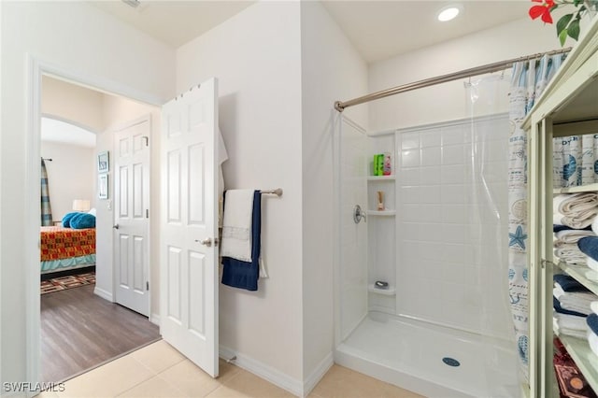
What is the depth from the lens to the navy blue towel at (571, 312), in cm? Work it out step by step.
Edges: (553, 298), (587, 316)
True size parallel to the image plane ≈ 14.4 cm
Size in the image = √((587 − 553)² + (316 − 298)²) = 38 px
Focal length ≈ 250 px
Depth = focal length × true size ÷ size in the image = 250 × 14.4 ÷ 38 = 94.7 cm
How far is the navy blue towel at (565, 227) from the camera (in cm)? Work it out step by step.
Edges: (552, 228), (590, 229)
True size parallel to the image plane ≈ 14.5 cm
Size in the image = √((590 − 552)² + (229 − 228)²) = 38 px
Depth = focal length × true size ÷ size in the image = 250 × 14.5 ÷ 38 = 95.4 cm
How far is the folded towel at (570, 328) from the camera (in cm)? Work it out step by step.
Edges: (553, 326), (586, 329)
True size parallel to the image plane ≈ 12.1 cm
Size in the image = √((586 − 553)² + (329 − 326)²) = 33 px
Depth = focal length × true size ÷ size in the image = 250 × 12.1 ÷ 33 = 91.7 cm
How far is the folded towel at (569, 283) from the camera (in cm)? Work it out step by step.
Edges: (553, 276), (589, 291)
True size parallel to the image plane ≈ 14.9 cm
Size in the image = √((589 − 553)² + (291 − 276)²) = 39 px
Depth = focal length × true size ÷ size in the image = 250 × 14.9 ÷ 39 = 95.5 cm
